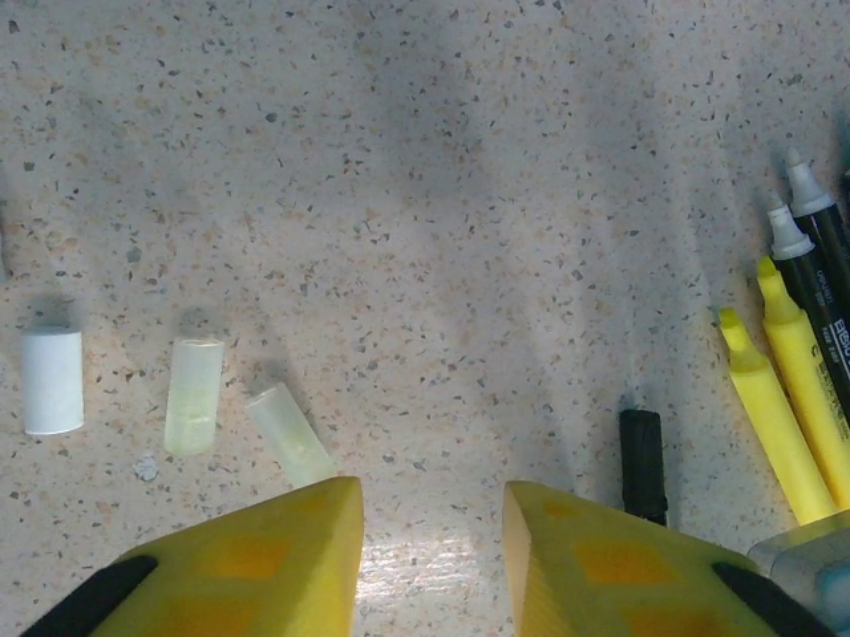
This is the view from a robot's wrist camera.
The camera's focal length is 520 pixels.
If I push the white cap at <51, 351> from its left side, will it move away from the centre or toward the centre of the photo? Toward the centre.
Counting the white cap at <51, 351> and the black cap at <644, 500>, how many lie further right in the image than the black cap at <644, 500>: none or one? None.
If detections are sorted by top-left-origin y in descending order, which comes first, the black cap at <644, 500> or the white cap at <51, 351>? The black cap.
